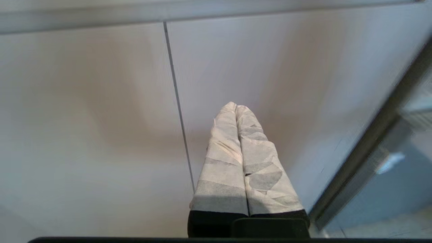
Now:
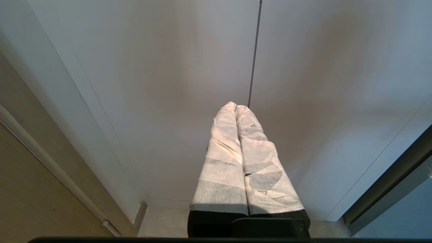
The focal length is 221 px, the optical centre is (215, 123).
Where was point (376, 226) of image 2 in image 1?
[336, 221]
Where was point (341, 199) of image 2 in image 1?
[301, 202]
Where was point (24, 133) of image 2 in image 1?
out of view
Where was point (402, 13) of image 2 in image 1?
[323, 24]
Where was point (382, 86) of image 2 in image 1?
[318, 97]
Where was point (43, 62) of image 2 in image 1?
out of view
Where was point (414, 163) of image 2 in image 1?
[359, 160]
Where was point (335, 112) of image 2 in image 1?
[278, 129]
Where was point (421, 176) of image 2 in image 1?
[366, 171]
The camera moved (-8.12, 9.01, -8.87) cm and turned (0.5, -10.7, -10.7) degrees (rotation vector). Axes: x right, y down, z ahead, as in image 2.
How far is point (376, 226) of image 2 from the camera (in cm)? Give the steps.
Same point in image 1: (336, 221)
Lens distortion: small
Corrected for the turn = (336, 221) rotated by (-0.5, 10.7, 10.7) degrees = (372, 263)
Parallax in y = 263 - 226 = 37 px
Pixels from centre = 263 - 123 = 140 px
Depth = (focal length · move down - pixels from centre · move ahead) / parallax = (221 · 9.01 - 140 · (-8.87)) / 37 = (1991.21 - (-1241.8)) / 37 = 3233.01 / 37 = 87.4 cm
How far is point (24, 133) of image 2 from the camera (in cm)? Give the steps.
Same point in image 1: out of view, so can't triangulate
Estimated depth ≈ 56.0 cm
